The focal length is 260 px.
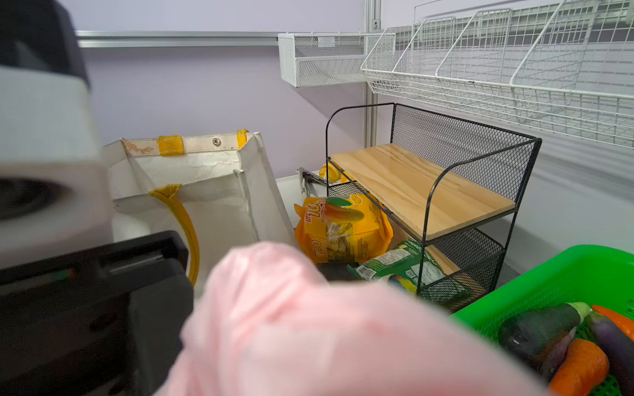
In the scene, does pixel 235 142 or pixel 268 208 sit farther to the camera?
pixel 235 142

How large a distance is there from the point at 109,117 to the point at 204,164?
0.307 metres

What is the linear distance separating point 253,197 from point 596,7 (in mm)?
485

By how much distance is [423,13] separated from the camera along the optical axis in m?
0.534

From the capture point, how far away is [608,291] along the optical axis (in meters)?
0.334

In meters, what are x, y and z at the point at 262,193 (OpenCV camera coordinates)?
(-0.080, -0.007, 0.397)

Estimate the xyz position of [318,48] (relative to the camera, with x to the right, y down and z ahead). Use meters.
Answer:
(0.007, -0.382, 0.670)

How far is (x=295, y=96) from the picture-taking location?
2.407 ft

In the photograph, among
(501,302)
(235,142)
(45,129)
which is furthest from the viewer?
(235,142)

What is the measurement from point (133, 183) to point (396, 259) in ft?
1.550

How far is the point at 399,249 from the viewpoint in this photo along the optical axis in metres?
0.439

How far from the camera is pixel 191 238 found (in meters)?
0.323

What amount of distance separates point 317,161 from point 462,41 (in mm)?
507

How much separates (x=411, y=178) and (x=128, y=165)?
0.489 meters

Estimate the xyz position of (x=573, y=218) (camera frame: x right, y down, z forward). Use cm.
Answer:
(40.8, 3.1, 37.4)

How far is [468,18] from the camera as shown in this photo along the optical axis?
0.426 m

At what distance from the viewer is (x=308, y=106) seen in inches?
29.86

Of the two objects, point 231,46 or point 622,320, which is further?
point 231,46

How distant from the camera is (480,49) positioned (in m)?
0.430

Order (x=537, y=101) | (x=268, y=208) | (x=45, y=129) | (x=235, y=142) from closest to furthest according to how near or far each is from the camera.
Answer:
(x=45, y=129)
(x=537, y=101)
(x=268, y=208)
(x=235, y=142)

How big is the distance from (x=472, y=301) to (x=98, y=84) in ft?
2.716

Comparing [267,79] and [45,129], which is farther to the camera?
[267,79]

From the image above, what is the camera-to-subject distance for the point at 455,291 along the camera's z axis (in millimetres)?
379
